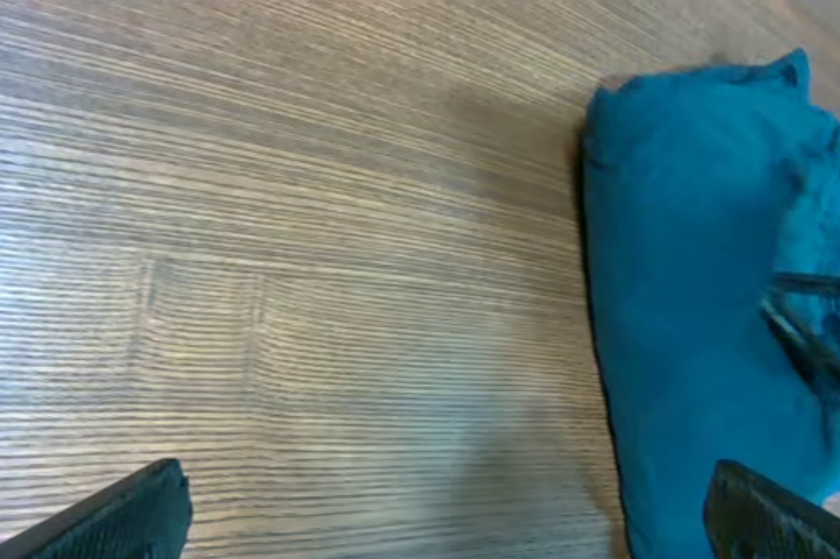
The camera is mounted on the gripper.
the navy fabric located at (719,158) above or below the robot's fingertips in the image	above
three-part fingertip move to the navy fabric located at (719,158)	12.6 cm to the right, then 2.1 cm up, then 18.3 cm forward
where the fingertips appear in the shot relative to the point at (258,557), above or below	above
